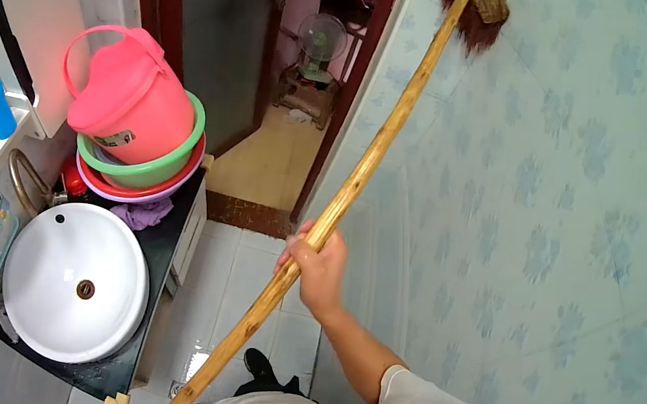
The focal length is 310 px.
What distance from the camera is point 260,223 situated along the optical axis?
1.86 meters

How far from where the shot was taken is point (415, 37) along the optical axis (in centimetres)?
72.3

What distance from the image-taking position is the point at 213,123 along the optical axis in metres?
1.47

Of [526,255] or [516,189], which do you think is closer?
[526,255]

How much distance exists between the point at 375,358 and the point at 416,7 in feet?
2.55

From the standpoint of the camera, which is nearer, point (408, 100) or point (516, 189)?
point (408, 100)

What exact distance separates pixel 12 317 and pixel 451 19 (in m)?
1.22

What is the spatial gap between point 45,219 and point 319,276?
831 mm

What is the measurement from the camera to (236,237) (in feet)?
5.64

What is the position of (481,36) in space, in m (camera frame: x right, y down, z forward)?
(0.432, -0.410, 0.650)

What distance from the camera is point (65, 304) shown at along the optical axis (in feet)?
2.07

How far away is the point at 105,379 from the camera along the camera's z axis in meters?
0.53

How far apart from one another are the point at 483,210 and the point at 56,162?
1179 millimetres

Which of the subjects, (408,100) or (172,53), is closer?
(408,100)

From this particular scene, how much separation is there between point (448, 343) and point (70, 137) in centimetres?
114.7

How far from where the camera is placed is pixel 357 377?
41.3 cm

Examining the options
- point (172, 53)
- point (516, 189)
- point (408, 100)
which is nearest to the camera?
point (408, 100)

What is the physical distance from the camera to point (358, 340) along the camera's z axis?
1.339ft

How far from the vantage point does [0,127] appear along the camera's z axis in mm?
376

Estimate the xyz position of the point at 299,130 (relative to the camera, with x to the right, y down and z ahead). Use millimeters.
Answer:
(-156, -475, 2041)

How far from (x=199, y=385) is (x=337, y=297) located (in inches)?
9.24

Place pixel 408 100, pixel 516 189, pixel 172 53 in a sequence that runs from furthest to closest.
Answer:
pixel 172 53, pixel 516 189, pixel 408 100

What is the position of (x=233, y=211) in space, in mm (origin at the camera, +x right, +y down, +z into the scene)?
(-511, 57, 1728)
